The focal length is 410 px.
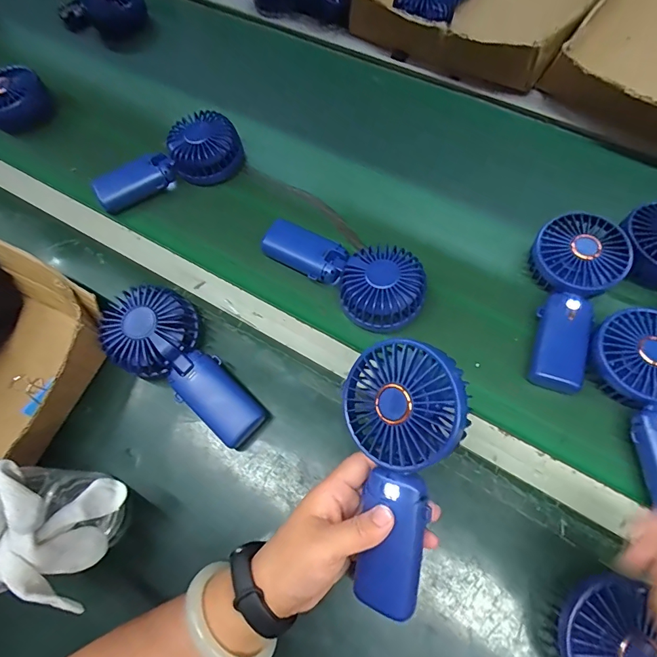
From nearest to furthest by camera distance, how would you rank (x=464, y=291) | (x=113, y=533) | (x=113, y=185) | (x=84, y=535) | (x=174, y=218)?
1. (x=84, y=535)
2. (x=113, y=533)
3. (x=113, y=185)
4. (x=174, y=218)
5. (x=464, y=291)

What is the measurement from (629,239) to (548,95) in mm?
259

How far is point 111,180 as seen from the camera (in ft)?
1.566

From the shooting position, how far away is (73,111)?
0.599 m

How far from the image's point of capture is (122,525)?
0.355 metres

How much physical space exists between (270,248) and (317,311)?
0.326 metres

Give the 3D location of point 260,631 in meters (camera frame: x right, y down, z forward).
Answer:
(-0.047, 0.209, 0.284)

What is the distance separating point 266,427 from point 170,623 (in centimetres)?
16.0

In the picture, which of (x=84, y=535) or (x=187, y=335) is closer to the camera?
(x=84, y=535)

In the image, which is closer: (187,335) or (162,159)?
(187,335)

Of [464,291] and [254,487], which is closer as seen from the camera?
[254,487]

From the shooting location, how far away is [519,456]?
369 millimetres

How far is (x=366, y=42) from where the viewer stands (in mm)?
604

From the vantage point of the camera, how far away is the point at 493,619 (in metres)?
0.319

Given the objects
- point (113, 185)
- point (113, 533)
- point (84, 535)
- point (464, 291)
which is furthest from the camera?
point (464, 291)

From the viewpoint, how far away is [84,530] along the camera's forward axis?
281mm

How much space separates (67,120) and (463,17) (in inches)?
23.23

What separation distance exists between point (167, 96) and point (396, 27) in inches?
18.31

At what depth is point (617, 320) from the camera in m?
0.381

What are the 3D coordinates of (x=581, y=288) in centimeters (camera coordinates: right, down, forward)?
(24.6, -3.9, 40.2)

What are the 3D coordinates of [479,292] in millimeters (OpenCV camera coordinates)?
(264, -62, 721)

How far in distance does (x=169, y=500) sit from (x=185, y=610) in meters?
0.105

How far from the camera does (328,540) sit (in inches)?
10.51
